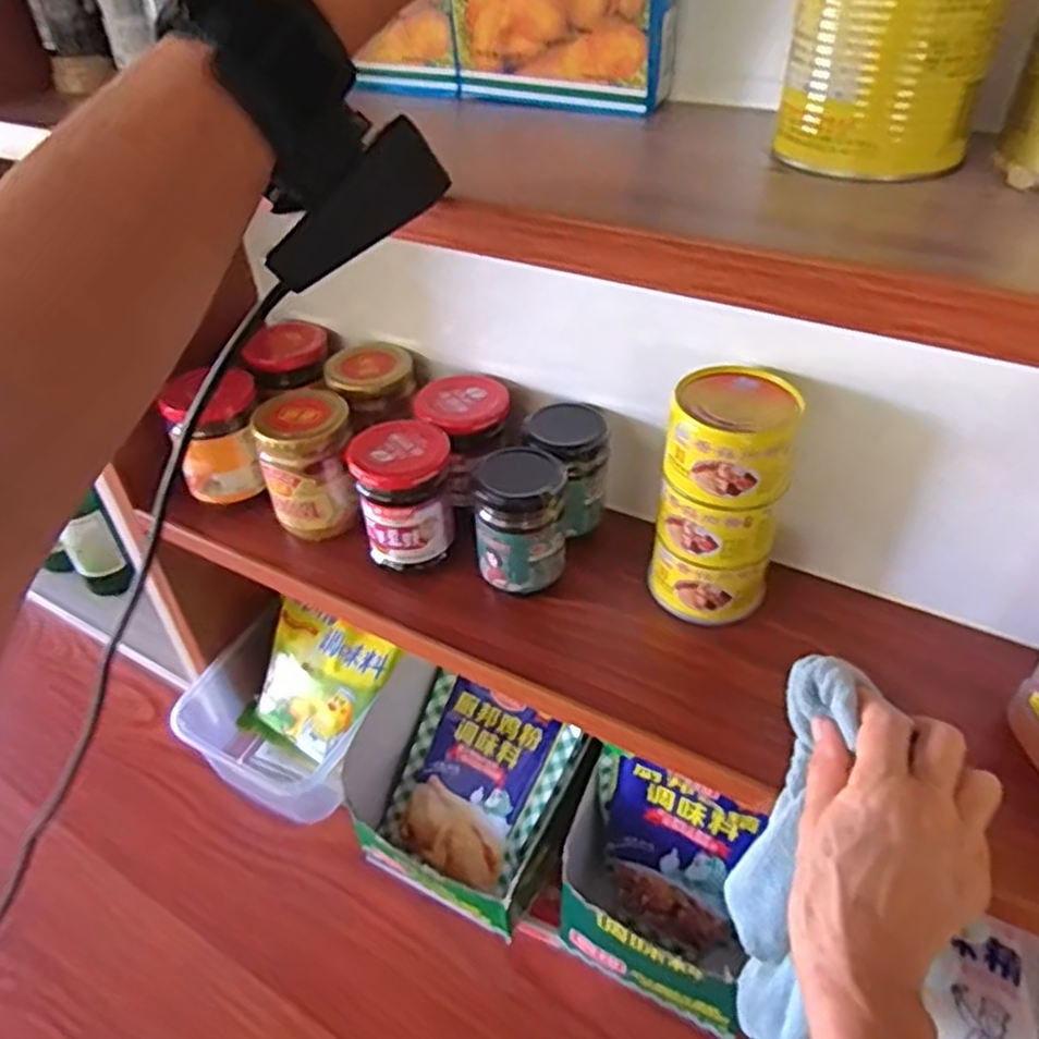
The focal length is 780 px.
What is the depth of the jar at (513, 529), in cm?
50.6
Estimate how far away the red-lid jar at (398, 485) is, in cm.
52.7
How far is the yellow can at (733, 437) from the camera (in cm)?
44.2
